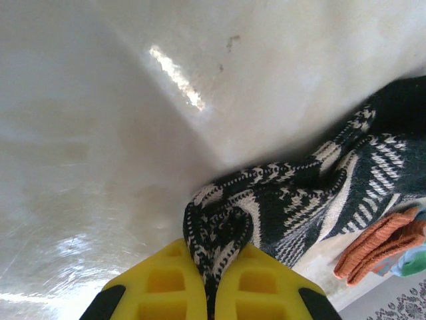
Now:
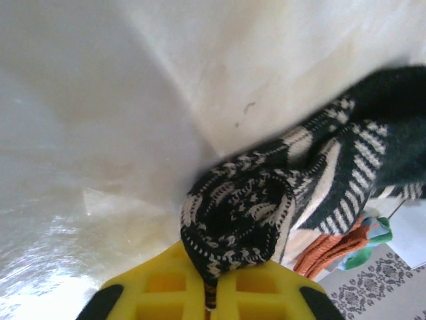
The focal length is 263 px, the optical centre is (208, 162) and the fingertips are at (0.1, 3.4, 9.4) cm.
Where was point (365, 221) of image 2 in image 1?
[421, 214]
